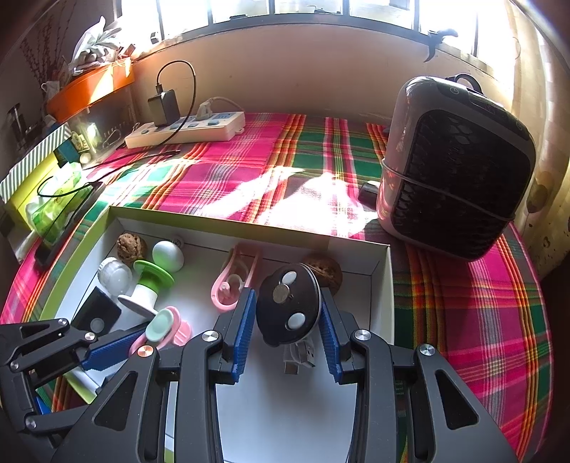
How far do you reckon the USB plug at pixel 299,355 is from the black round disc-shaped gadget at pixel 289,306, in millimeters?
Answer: ~30 mm
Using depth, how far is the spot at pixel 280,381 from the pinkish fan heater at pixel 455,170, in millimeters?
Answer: That's roughly 164 mm.
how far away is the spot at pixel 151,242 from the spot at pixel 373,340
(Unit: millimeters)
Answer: I'd say 185 mm.
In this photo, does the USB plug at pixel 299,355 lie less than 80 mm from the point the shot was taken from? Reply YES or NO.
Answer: NO
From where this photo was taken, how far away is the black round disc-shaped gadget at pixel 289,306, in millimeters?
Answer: Roughly 104 mm.
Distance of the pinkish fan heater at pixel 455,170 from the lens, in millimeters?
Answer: The camera is 100 mm from the pinkish fan heater at pixel 455,170.
